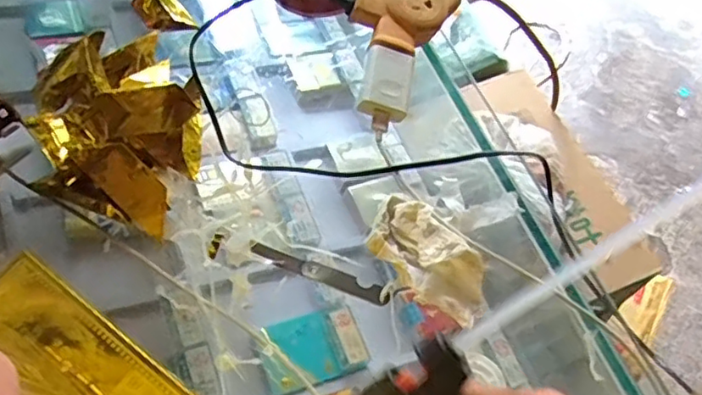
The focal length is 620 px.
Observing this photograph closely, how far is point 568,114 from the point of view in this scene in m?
1.449

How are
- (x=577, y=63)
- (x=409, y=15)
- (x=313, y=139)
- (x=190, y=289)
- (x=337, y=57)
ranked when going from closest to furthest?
(x=190, y=289)
(x=409, y=15)
(x=313, y=139)
(x=337, y=57)
(x=577, y=63)

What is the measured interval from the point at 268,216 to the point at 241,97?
0.155 meters

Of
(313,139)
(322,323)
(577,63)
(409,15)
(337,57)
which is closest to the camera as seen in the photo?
(409,15)

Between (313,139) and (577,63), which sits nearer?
(313,139)

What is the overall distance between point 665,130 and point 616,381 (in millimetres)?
1159

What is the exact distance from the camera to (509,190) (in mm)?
494

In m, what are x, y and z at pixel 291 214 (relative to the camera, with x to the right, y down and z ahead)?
(-0.062, 0.018, 0.640)

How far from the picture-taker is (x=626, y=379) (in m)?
0.429

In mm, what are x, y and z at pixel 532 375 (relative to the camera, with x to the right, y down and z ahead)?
(177, 174, 602)

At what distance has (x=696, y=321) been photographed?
1.251 meters

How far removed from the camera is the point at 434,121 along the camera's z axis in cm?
71.1

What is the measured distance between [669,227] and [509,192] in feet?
3.346

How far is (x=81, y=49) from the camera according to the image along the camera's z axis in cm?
52.4

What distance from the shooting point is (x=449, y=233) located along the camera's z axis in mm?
445

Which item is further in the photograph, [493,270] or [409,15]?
[493,270]

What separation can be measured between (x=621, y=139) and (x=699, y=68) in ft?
0.971

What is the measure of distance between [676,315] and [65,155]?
121.2 centimetres

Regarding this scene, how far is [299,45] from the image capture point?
797mm

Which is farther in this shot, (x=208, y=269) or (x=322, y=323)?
(x=322, y=323)

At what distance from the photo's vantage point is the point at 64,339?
1.370ft

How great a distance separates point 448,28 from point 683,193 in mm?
810

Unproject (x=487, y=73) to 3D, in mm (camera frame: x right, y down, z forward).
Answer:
(183, -166, 827)
